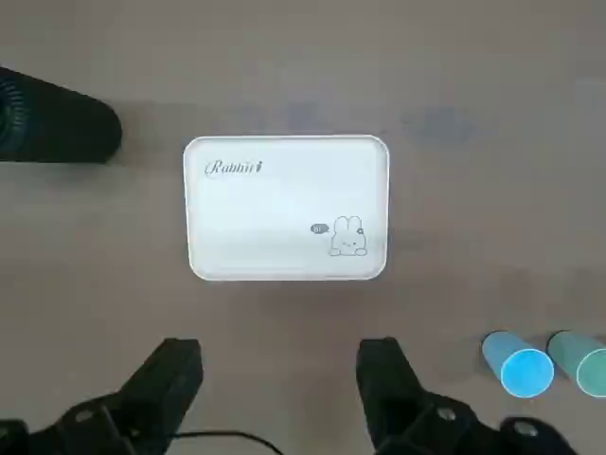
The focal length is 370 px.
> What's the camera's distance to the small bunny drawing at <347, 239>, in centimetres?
57.4 centimetres
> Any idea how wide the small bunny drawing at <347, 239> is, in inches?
1.9 inches
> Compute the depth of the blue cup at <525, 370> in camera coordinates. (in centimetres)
53.4 centimetres
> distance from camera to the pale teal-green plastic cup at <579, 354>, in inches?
21.1 inches
